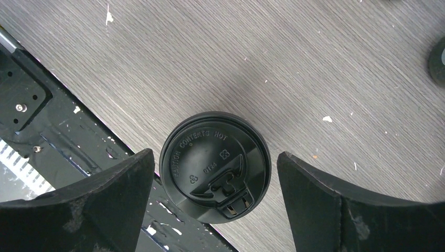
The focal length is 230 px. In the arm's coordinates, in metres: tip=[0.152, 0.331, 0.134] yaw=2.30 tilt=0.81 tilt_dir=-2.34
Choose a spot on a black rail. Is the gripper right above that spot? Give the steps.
Black rail: at (32, 94)
Spot straight below the gripper: (217, 151)
Offset right in the image ≈ -0.233 m
Offset up in the image ≈ 0.051 m
Image right, in the arm's axes = (cos(yaw), sin(yaw)) = (cos(2.30), sin(2.30)) = (-0.666, 0.746)
Image up, in the arm's axes = (-sin(yaw), cos(yaw)) = (-0.746, -0.666)
Move = offset right * image right + offset up * image up = -0.233 * (-0.666, 0.746) + 0.051 * (-0.746, -0.666) = (0.117, -0.208) m
Goal = tip + move = (0.152, 0.331) + (0.117, -0.208) = (0.269, 0.123) m
Distance to move = sqrt(0.117^2 + (-0.208)^2) = 0.239 m
Lined up (within 0.02 m)? 0.239 >= 0.02, so no
